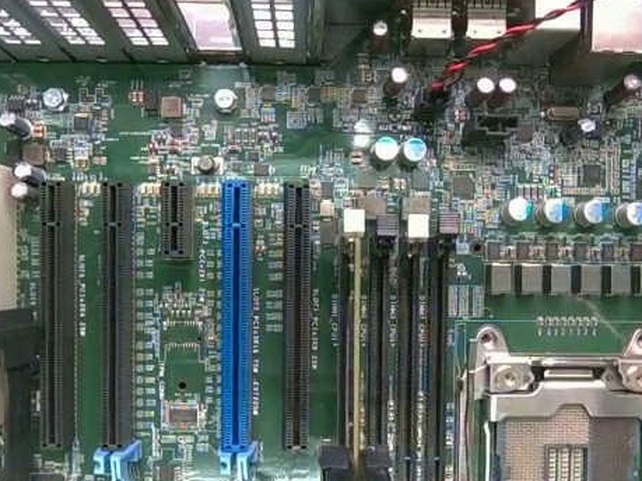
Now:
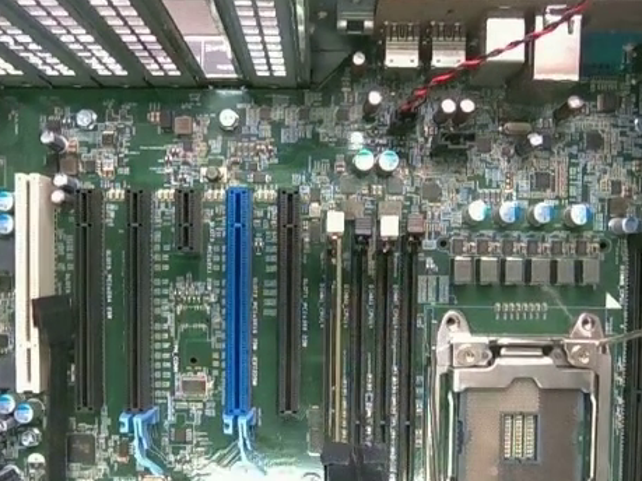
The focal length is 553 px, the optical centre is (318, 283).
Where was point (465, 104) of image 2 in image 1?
[504, 83]
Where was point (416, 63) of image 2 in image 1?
[448, 34]
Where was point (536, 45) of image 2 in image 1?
[594, 10]
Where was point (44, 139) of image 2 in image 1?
[2, 121]
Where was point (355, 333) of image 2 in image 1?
[375, 352]
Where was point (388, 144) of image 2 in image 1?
[412, 131]
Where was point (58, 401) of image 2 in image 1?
[18, 436]
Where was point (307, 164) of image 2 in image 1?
[317, 153]
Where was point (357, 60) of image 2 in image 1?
[378, 31]
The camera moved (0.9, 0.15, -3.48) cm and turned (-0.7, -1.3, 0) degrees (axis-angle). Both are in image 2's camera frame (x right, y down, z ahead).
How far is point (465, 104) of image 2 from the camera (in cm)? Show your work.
Same point in image 1: (504, 83)
Lens distortion: small
Without the rotation = (504, 83) rotated by (0.7, 1.3, 0) degrees = (519, 74)
Shift in x = 519 - 465 = 54 px
Pixels from centre = 519 - 318 = 201 px
Depth = (focal length * move right - pixels from centre * move ahead) / shift = (553 * 0.9 - 201 * (-3.48)) / 54 = (497.7 - (-699.48)) / 54 = 1197.18 / 54 = 22.2 cm
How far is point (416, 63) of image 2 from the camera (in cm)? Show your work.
Same point in image 1: (448, 34)
Lens distortion: small
Without the rotation = (448, 34) rotated by (0.7, 1.3, 0) degrees = (462, 24)
Shift in x = 462 - 416 = 46 px
Pixels from centre = 462 - 318 = 144 px
Depth = (focal length * move right - pixels from centre * move ahead) / shift = (553 * 0.9 - 144 * (-3.48)) / 46 = (497.7 - (-501.12)) / 46 = 998.82 / 46 = 21.7 cm
